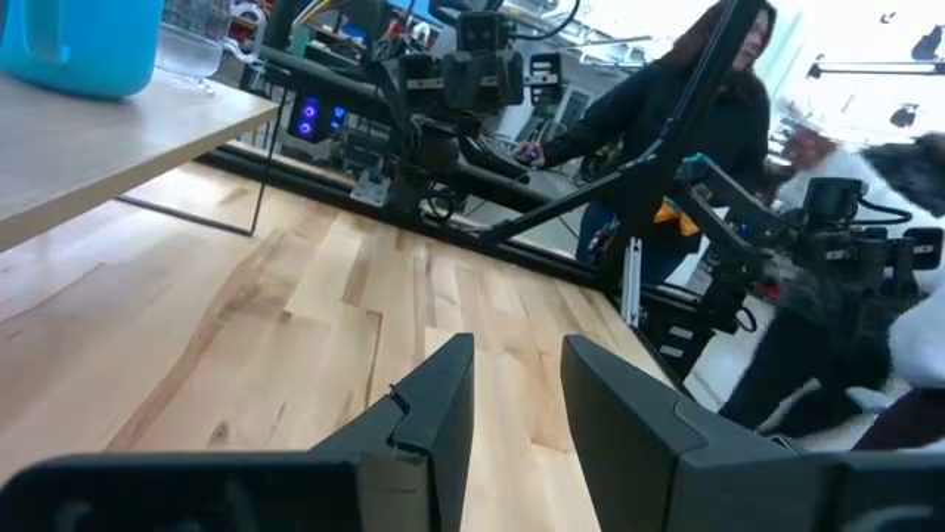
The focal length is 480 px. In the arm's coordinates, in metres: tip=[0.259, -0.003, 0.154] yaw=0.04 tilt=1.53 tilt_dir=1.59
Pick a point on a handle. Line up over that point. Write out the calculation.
Handle: at (47, 50)
Going straight down, the gripper lands: below the image
Error right in the image ≈ -0.263 m
Error up in the image ≈ 0.204 m
Image right, in the arm's axes = (cos(yaw), sin(yaw)) = (cos(0.04), sin(0.04)) = (0.999, 0.040)
Image up, in the arm's axes = (-sin(yaw), cos(yaw)) = (-0.040, 0.999)
Move = error right × image right + error up × image up = -0.263 × (0.999, 0.040) + 0.204 × (-0.040, 0.999) = (-0.271, 0.193) m
Target = tip + move = (0.259, -0.003) + (-0.271, 0.193) = (-0.012, 0.190) m
Distance to move = √((-0.271)² + 0.193²) = 0.333 m
Lined up before moving (within 0.02 m)? 0.333 ≥ 0.02, so no
